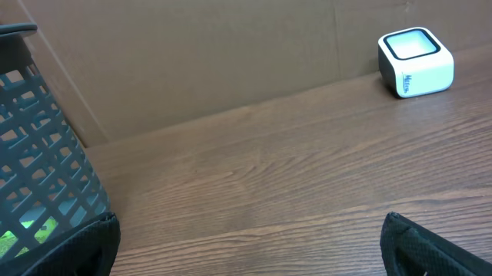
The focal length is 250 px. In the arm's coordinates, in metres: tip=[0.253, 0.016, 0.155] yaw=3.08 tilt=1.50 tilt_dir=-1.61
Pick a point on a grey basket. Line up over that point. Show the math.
Grey basket: at (54, 195)
Spot straight below the gripper: below the image
Error right in the image ≈ -0.244 m
Error up in the image ≈ 0.142 m
Image right, in the arm's axes = (cos(yaw), sin(yaw)) = (cos(3.08), sin(3.08)) = (-0.998, 0.062)
Image up, in the arm's axes = (-sin(yaw), cos(yaw)) = (-0.062, -0.998)
Move = error right · image right + error up · image up = -0.244 · (-0.998, 0.062) + 0.142 · (-0.062, -0.998) = (0.235, -0.157) m
Goal = tip + move = (0.253, 0.016) + (0.235, -0.157) = (0.488, -0.141) m
Distance to move = √(0.235² + (-0.157)²) = 0.283 m
Lined up already (within 0.02 m)? 0.283 ≥ 0.02, so no
